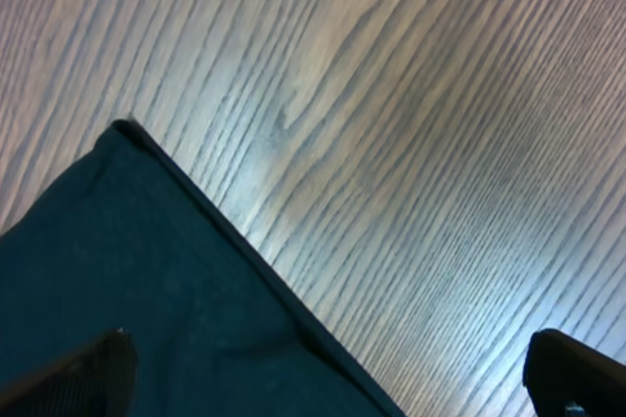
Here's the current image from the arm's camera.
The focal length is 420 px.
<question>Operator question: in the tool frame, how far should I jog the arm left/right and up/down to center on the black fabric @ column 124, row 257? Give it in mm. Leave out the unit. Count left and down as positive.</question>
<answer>+114, +55</answer>
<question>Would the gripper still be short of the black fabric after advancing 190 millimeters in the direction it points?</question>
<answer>No</answer>
